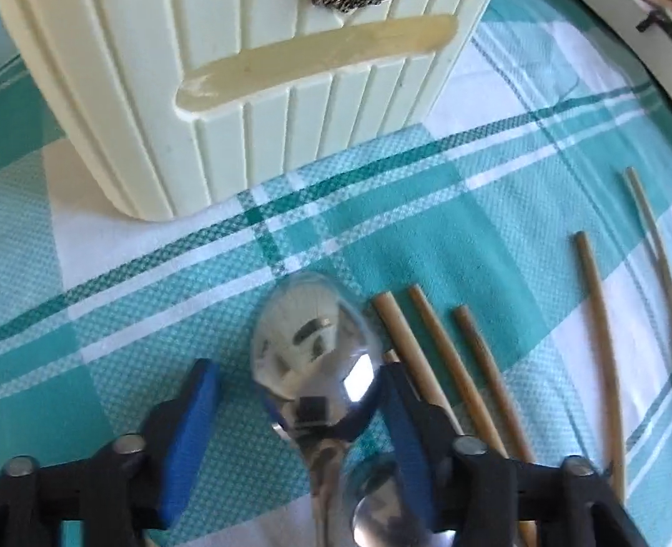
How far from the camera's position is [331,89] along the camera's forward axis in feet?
0.374

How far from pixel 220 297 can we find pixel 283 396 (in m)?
0.044

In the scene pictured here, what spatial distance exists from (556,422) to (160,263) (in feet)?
0.556

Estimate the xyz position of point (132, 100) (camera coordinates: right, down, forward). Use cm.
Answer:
(-4.7, -4.1, 7.6)

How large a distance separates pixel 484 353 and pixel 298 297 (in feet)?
0.243

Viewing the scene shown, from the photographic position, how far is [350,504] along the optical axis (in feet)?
0.365

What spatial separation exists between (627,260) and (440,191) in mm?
125

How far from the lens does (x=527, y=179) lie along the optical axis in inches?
6.80

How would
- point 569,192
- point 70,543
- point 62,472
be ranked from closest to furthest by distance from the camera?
point 62,472 → point 70,543 → point 569,192

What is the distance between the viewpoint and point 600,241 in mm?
171

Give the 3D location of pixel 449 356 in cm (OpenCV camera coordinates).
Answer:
(4.1, 2.9, 13.2)

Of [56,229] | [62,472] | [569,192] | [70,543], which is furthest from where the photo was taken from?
[569,192]

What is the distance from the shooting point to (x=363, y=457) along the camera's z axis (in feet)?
0.390

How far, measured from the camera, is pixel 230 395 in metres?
0.118

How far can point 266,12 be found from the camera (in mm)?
72

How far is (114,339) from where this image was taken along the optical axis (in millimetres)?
116

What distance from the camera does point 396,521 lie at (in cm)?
10.2

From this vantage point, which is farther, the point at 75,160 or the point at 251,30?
the point at 75,160

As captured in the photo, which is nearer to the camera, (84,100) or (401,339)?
(84,100)

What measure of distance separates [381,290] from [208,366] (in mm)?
66

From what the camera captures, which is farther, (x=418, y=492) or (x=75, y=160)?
(x=75, y=160)

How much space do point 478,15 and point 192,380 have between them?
0.157 m

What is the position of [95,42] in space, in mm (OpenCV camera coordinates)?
(-46, -47, 56)
